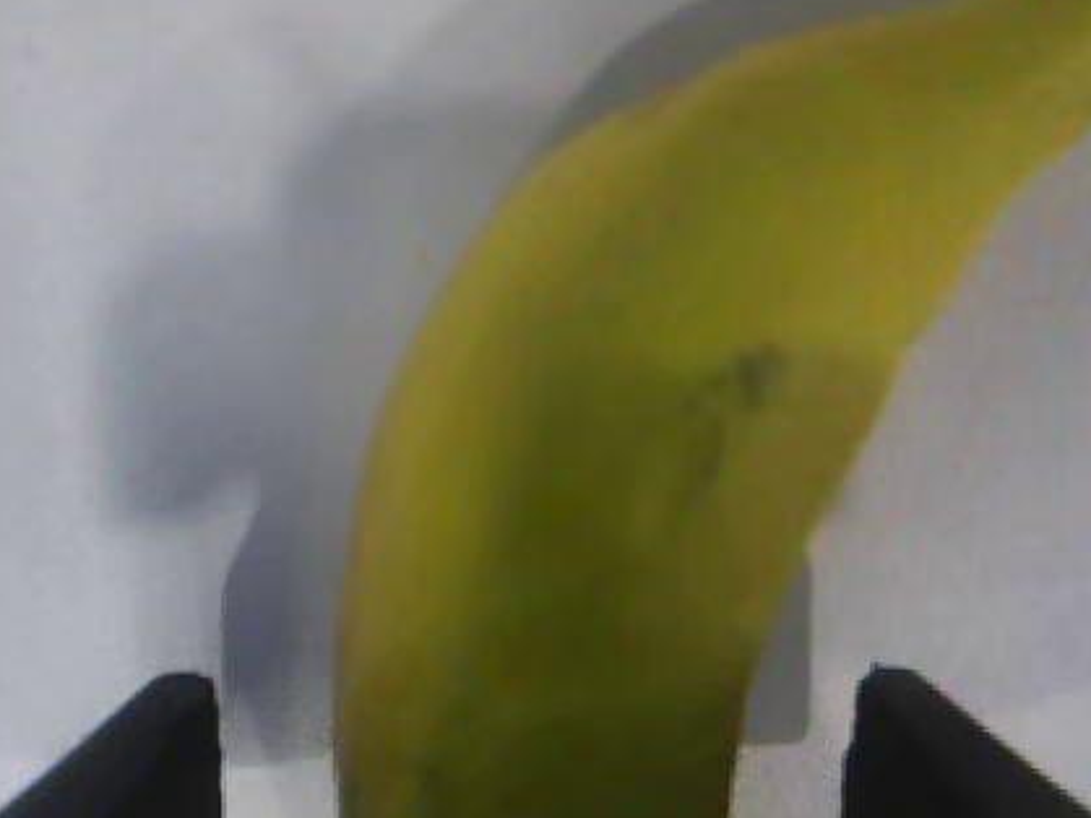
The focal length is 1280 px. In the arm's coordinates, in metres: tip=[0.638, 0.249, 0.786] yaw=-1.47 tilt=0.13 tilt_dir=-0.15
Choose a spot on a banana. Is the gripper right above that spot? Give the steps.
Banana: pixel (589, 623)
Where the gripper would land: (534, 765)
Error right in the image ≈ 0.003 m
Error up in the image ≈ 0.025 m
Image right, in the arm's axes = (cos(yaw), sin(yaw)) = (cos(-1.47), sin(-1.47)) = (0.101, -0.995)
Image up, in the arm's axes = (-sin(yaw), cos(yaw)) = (0.995, 0.101)
Move = error right × image right + error up × image up = 0.003 × (0.101, -0.995) + 0.025 × (0.995, 0.101) = (0.025, 0.000) m
Target = tip + move = (0.638, 0.249) + (0.025, 0.000) = (0.663, 0.249) m
Distance to move = √(0.025² + 0.000²) = 0.025 m
Lined up (within 0.02 m)? 0.025 ≥ 0.02, so no
